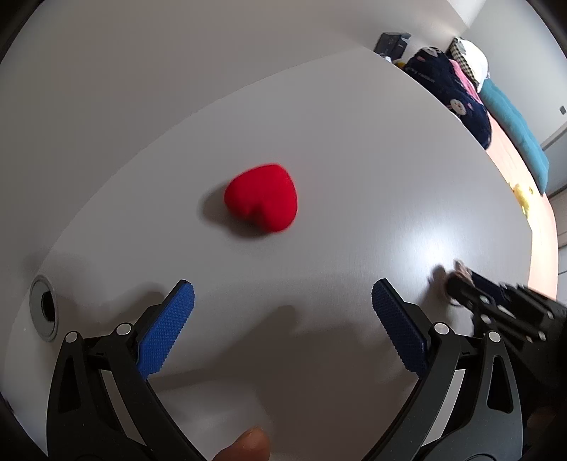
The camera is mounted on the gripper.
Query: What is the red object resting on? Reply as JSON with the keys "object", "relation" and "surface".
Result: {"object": "red object", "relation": "on", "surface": "grey table"}
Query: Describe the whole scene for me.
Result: A mostly bare, smooth grey table fills the view, with a small red heart-shaped item on it and black gripper fingers reaching in from the bottom edge. Another black mechanical hand or gripper is at the right, and dark, white and turquoise fabric items are gathered in the top right corner. Soft shadows and a bright reflection show on the tabletop.
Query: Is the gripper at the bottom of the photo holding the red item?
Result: No, it isn't.
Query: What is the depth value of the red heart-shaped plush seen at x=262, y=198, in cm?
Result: As far as I can tell, the red heart-shaped plush seen at x=262, y=198 is 14.0 centimetres from the camera.
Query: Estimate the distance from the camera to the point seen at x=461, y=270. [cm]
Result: The depth of the point seen at x=461, y=270 is 14.7 centimetres.
